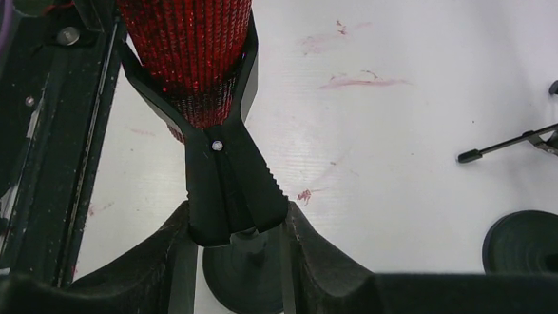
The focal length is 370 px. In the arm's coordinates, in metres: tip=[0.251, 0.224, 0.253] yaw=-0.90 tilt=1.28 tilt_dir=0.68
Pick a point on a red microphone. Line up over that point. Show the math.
Red microphone: pixel (187, 7)
Where the gripper would land: (241, 210)
Gap right in the picture ≈ -0.009 m
Gap up in the picture ≈ 0.032 m
Picture right, in the arm's axes = (cos(yaw), sin(yaw)) = (cos(-0.90), sin(-0.90)) = (0.622, -0.783)
Picture up, in the arm's axes = (-sin(yaw), cos(yaw)) = (0.783, 0.622)
Move = gap right × picture right + gap up × picture up = -0.009 × (0.622, -0.783) + 0.032 × (0.783, 0.622) = (0.019, 0.027) m
New position = tip + move = (0.251, 0.224) + (0.019, 0.027) = (0.270, 0.251) m
Distance to move = √(0.019² + 0.027²) = 0.033 m
Lined up before moving (within 0.02 m)? 0.033 ≥ 0.02, so no
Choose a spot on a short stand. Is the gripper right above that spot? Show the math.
Short stand: pixel (246, 292)
Where the gripper would land: (241, 210)
Gap right in the picture ≈ -0.008 m
Gap up in the picture ≈ -0.015 m
Picture right, in the arm's axes = (cos(yaw), sin(yaw)) = (cos(-0.90), sin(-0.90)) = (0.622, -0.783)
Picture up, in the arm's axes = (-sin(yaw), cos(yaw)) = (0.783, 0.622)
Move = gap right × picture right + gap up × picture up = -0.008 × (0.622, -0.783) + (-0.015) × (0.783, 0.622) = (-0.017, -0.003) m
New position = tip + move = (0.251, 0.224) + (-0.017, -0.003) = (0.234, 0.221) m
Distance to move = √((-0.017)² + (-0.003)²) = 0.017 m
Lined up (within 0.02 m)? 0.017 < 0.02, so yes
